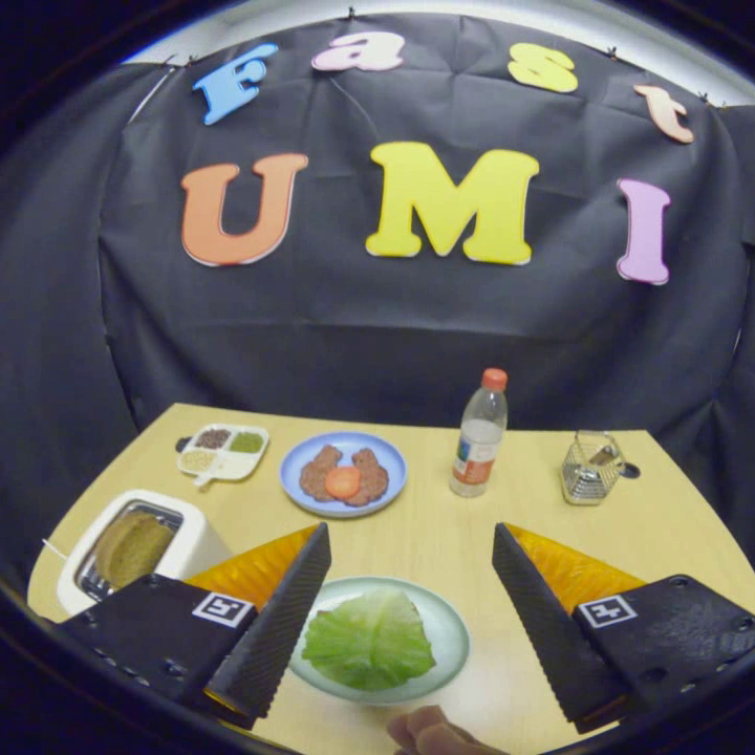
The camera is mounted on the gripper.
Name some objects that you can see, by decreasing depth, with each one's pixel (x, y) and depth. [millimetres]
- yellow letter M: [493, 193]; 589 mm
- orange letter U: [203, 238]; 573 mm
- blue plate: [387, 454]; 567 mm
- brown meat patty: [374, 480]; 503 mm
- brown meat patty: [313, 476]; 496 mm
- white divided dish: [225, 464]; 487 mm
- tomato slice: [341, 482]; 480 mm
- plastic bottle: [483, 422]; 441 mm

